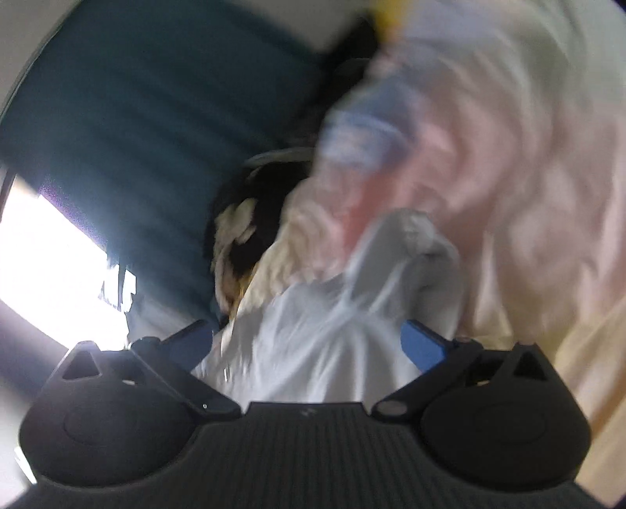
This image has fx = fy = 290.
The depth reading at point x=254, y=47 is 1.38 metres.
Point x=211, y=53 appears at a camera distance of 1.31 metres.
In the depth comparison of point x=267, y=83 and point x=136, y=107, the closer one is point x=136, y=107.
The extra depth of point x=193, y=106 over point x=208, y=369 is 0.81 metres.
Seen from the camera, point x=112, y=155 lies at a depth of 1.25 metres.
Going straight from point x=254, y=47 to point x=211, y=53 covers 0.25 metres.
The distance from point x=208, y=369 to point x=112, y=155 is 1.34 metres.
